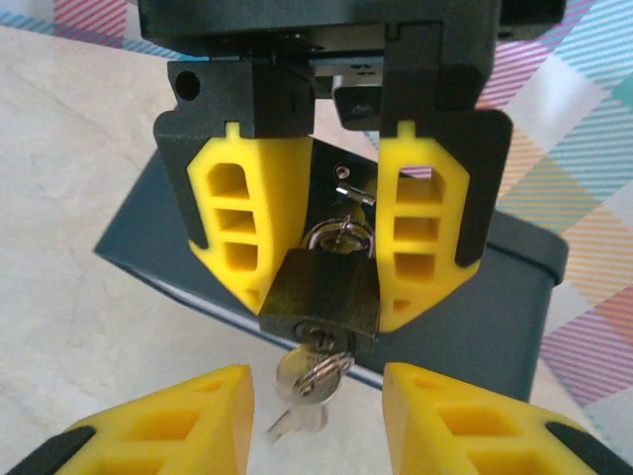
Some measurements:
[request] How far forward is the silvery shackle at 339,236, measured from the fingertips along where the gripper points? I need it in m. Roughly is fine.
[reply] approximately 0.05 m
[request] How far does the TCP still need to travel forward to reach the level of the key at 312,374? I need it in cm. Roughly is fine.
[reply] approximately 1 cm
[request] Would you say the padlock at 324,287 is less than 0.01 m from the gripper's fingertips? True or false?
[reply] false
